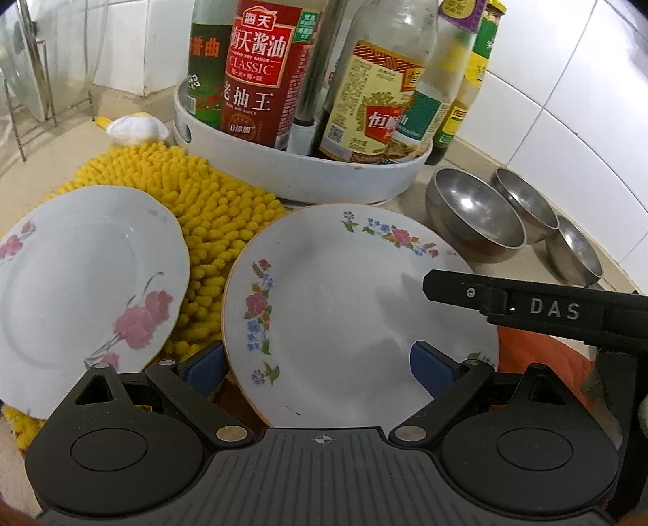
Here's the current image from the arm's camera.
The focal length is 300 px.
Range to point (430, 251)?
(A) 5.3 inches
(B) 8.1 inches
B
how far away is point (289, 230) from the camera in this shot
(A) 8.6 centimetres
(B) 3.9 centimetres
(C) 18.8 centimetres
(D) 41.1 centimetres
C
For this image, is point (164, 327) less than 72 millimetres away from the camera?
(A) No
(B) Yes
A
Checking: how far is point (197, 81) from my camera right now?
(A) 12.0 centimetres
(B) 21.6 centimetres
B
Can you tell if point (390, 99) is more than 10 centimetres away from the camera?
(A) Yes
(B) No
A
